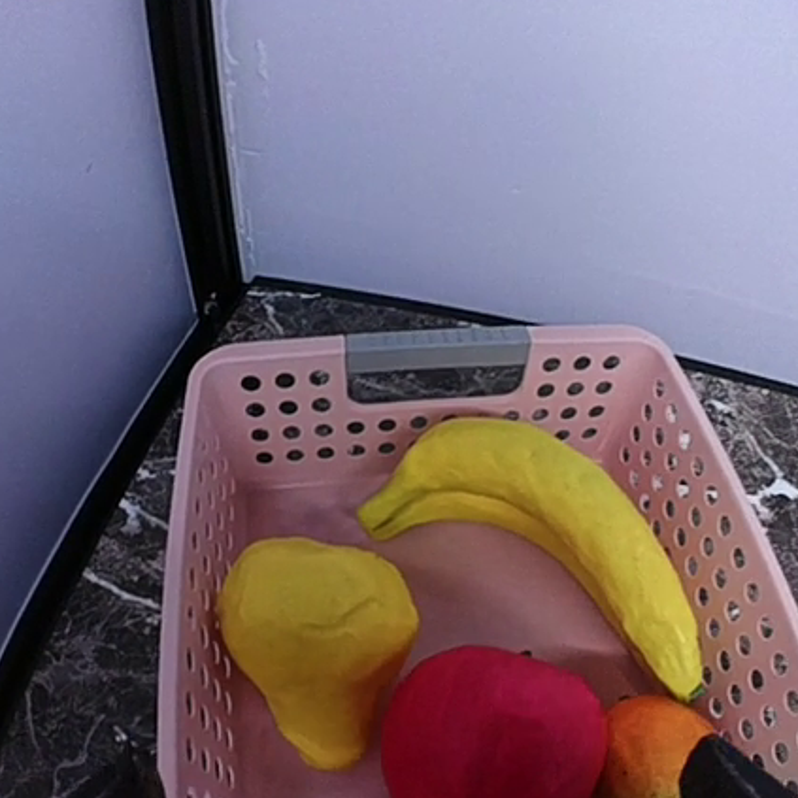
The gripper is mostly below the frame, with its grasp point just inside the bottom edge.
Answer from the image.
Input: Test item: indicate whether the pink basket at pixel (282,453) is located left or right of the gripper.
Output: left
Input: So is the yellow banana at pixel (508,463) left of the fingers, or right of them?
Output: right
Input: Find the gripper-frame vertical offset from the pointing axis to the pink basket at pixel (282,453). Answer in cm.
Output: down by 4.2
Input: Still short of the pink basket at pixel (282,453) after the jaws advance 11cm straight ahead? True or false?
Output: true
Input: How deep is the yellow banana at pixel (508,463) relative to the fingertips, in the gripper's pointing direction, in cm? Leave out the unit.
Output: 16.7
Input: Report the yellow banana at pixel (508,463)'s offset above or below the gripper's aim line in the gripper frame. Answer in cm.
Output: down by 2.4
